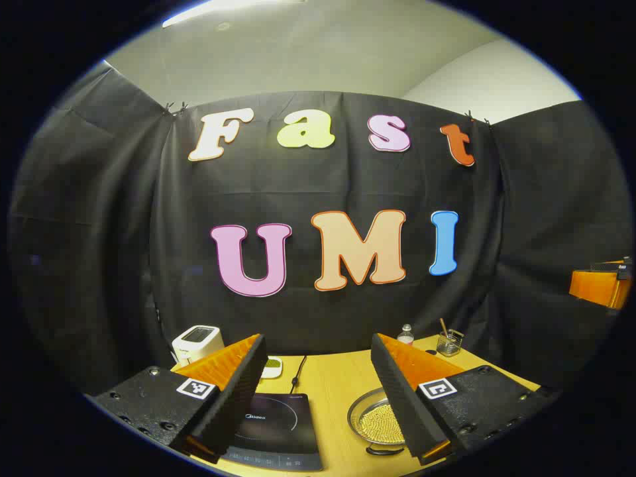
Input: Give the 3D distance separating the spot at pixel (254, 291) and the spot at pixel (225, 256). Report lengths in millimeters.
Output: about 179 millimeters
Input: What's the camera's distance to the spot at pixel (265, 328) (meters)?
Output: about 0.709 meters
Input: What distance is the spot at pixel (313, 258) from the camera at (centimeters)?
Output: about 72.0 centimeters
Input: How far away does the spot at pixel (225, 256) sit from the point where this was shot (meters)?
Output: about 0.716 meters
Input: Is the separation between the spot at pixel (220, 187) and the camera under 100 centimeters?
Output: yes
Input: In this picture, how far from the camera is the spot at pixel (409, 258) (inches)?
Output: about 28.7 inches
